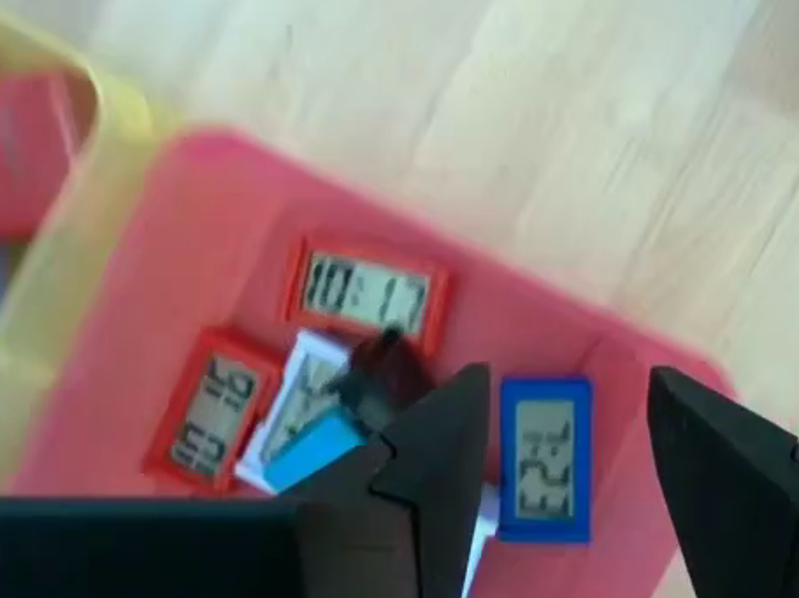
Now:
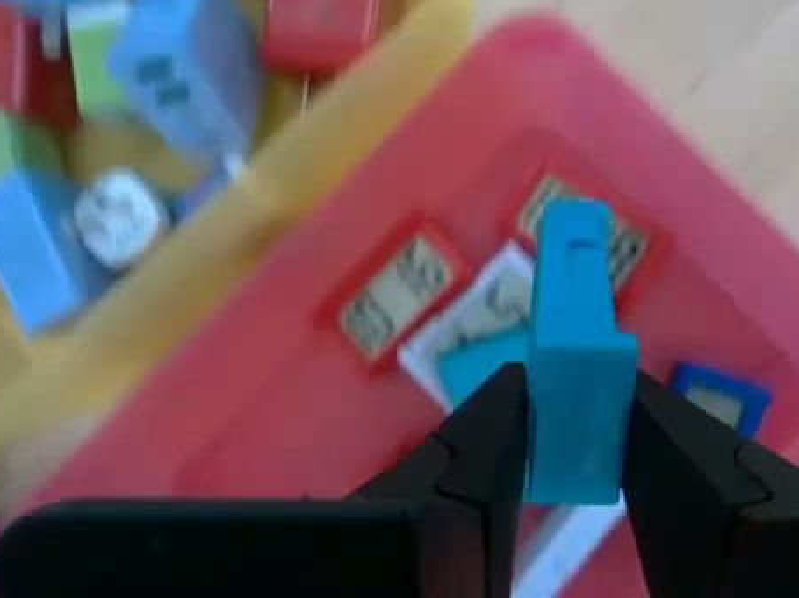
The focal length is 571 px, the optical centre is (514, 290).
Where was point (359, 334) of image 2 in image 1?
[193, 463]
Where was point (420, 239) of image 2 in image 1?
[218, 352]
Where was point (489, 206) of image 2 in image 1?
[277, 293]
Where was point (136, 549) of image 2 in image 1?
on the gripper
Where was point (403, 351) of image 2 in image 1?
[237, 465]
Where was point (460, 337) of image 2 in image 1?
[290, 431]
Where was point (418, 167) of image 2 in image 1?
[169, 298]
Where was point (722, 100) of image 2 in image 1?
[460, 113]
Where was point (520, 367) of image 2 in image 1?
on the gripper
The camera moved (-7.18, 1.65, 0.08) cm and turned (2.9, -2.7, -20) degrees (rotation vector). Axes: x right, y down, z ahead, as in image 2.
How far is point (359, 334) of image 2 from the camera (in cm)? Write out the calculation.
Same point in image 1: (193, 463)
Lens distortion: small
With the camera's turn undone = (193, 463) rotated by (-2.9, 2.7, 20) degrees = (180, 375)
Disparity in x = 180 - 359 = -179 px
Pixels from centre = 180 - 514 = -334 px
Depth = (focal length * move right - pixels from centre * move ahead) / disparity = (571 * (-7.18) - (-334) * 0.08) / (-179) = (-4099.78 - (-26.72)) / (-179) = -4073.06 / (-179) = 22.8 cm
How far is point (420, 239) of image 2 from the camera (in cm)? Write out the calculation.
Same point in image 1: (218, 352)
Lens distortion: small
With the camera's turn undone = (218, 352) rotated by (-2.9, 2.7, 20) degrees = (242, 281)
Disparity in x = 242 - 420 = -178 px
Pixels from centre = 242 - 514 = -272 px
Depth = (focal length * move right - pixels from centre * move ahead) / disparity = (571 * (-7.18) - (-272) * 0.08) / (-178) = (-4099.78 - (-21.76)) / (-178) = -4078.02 / (-178) = 22.9 cm
